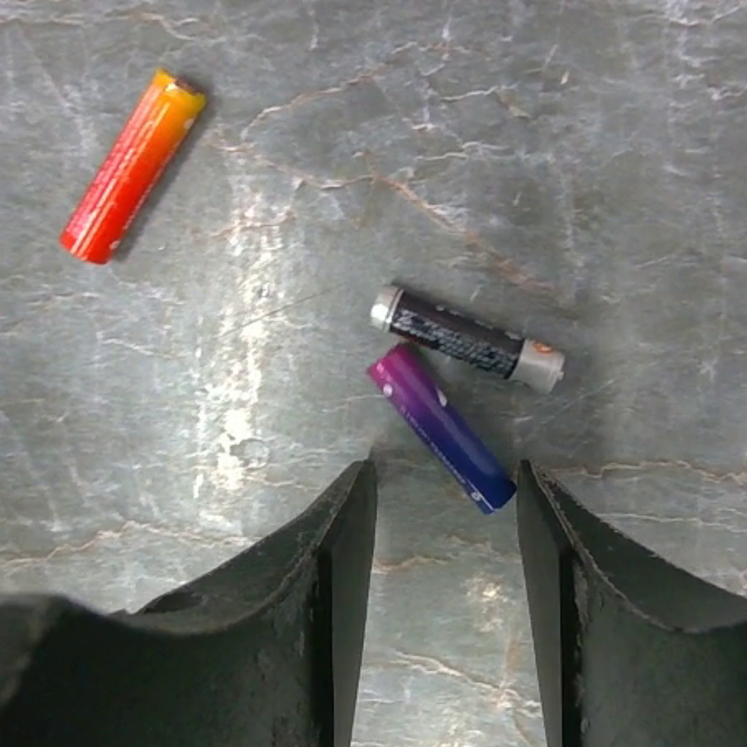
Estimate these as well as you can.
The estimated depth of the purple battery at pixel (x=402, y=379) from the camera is 14.2 cm.
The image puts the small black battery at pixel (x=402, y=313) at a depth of 13.8 cm.
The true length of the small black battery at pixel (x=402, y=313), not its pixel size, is 4.2 cm.
